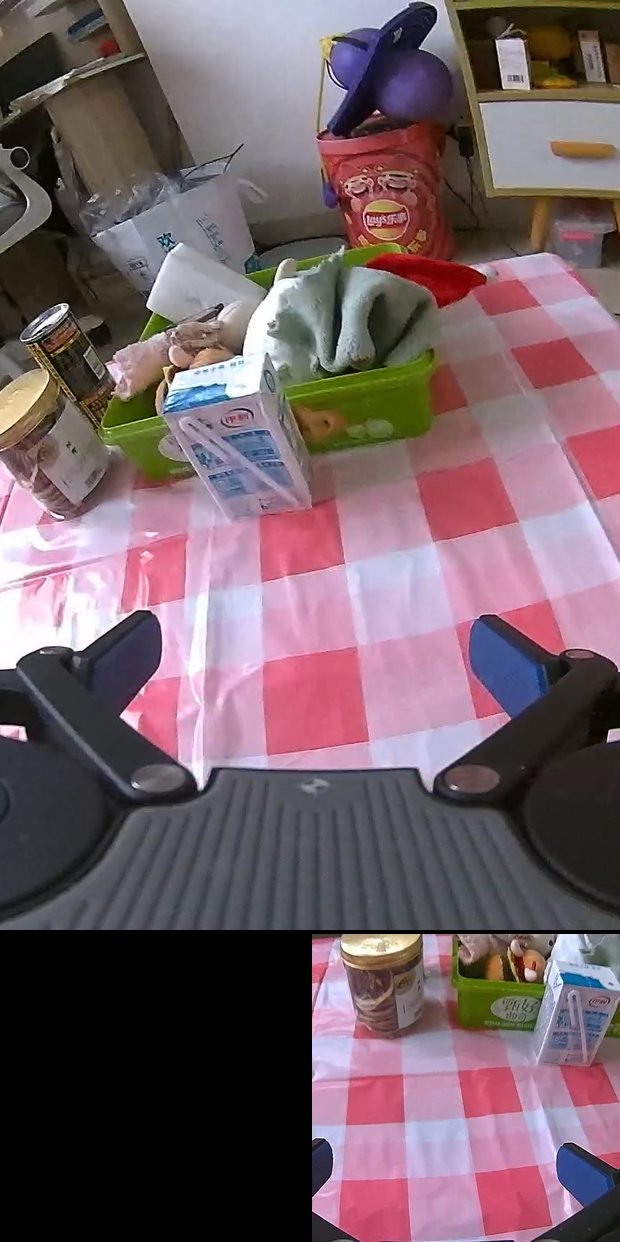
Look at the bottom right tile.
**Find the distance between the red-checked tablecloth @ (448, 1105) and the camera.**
Looks like 12.7 inches.

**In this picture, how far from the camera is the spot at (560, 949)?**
It's roughly 14.6 inches from the lens.

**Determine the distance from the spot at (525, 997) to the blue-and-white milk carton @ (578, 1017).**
It comes to 2.6 inches.

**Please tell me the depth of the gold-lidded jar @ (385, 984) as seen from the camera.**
12.5 inches, roughly.

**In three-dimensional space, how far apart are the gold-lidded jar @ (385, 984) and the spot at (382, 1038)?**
Estimated: 2.8 inches.

